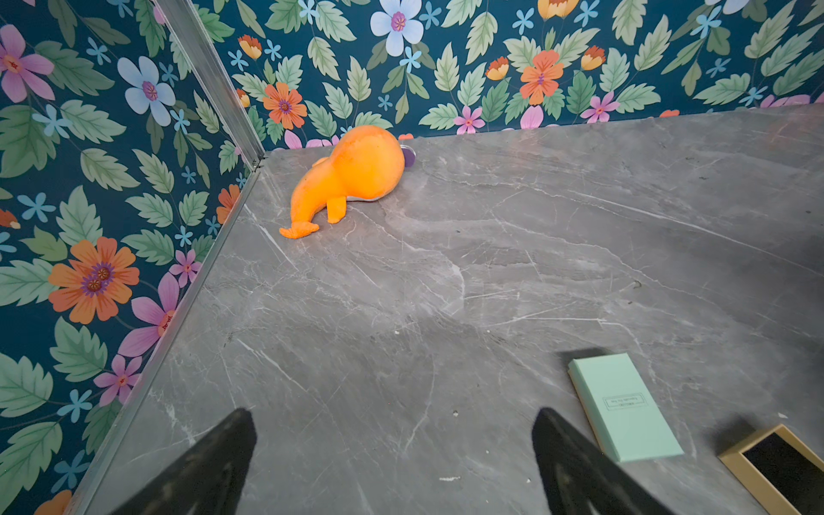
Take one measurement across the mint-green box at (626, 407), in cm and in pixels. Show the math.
Real size ≈ 5.7 cm
Edges: (592, 427), (650, 394)
Size in the image = √((650 − 592)² + (427 − 394)²) = 67 px
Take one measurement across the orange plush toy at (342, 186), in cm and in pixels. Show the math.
Real size ≈ 21.7 cm
Edges: (288, 238), (394, 137)
Size in the image = √((394 − 288)² + (238 − 137)²) = 146 px
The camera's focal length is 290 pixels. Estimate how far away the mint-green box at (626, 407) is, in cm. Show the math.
Distance from the camera = focal length × real size / size in the image = 290 × 5.7 / 67 = 24.7 cm
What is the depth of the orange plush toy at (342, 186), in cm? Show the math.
Distance from the camera = focal length × real size / size in the image = 290 × 21.7 / 146 = 43.1 cm
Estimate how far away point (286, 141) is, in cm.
64.1
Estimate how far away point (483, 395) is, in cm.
29.7
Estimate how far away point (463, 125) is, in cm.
57.3
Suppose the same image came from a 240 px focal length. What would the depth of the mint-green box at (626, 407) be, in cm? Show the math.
Distance from the camera = focal length × real size / size in the image = 240 × 5.7 / 67 = 20.4 cm
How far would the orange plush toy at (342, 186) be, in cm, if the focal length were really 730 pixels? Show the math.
Distance from the camera = focal length × real size / size in the image = 730 × 21.7 / 146 = 108.5 cm
